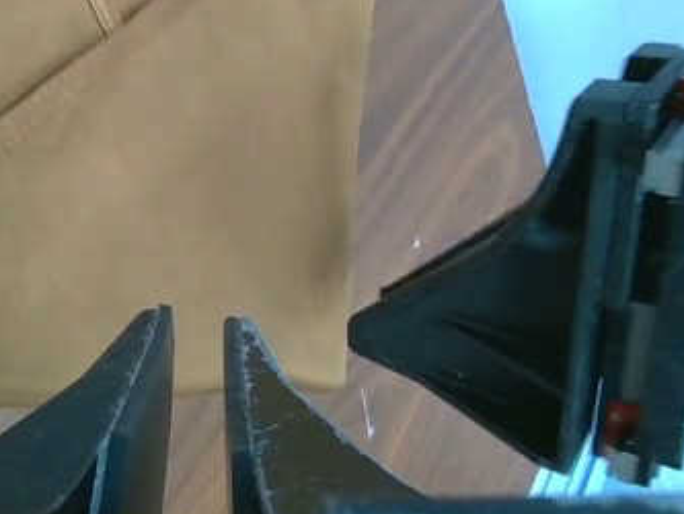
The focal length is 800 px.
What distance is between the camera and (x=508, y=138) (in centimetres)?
46.3

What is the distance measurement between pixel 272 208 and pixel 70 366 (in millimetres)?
100

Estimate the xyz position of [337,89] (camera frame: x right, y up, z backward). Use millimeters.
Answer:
(-2, 68, -325)

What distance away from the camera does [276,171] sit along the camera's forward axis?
29.7cm

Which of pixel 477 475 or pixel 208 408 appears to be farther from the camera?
pixel 477 475

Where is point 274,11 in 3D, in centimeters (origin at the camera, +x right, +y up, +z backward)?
(-2.5, 9.0, -28.9)

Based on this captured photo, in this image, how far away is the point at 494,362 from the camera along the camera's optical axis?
0.234 m

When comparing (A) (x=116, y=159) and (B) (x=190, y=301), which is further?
(B) (x=190, y=301)

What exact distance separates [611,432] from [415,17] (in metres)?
0.227

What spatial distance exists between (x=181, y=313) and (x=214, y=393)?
0.110 ft

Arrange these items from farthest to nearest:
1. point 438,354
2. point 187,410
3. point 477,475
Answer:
point 477,475 > point 187,410 > point 438,354

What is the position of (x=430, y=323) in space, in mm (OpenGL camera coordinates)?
(25, -19, -241)

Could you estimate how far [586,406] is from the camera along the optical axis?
0.215 metres

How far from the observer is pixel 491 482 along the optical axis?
1.544ft

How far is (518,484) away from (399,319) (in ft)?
0.951

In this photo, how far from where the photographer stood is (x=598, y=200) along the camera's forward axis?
0.616 ft

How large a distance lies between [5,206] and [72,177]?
23mm

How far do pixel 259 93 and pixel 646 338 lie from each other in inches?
6.06

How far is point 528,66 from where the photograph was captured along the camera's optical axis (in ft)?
1.608

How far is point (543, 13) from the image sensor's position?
49.9 cm

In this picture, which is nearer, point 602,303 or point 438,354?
point 602,303

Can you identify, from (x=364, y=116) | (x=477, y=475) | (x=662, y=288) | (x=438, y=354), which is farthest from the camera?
(x=477, y=475)

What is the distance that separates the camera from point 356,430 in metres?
0.353
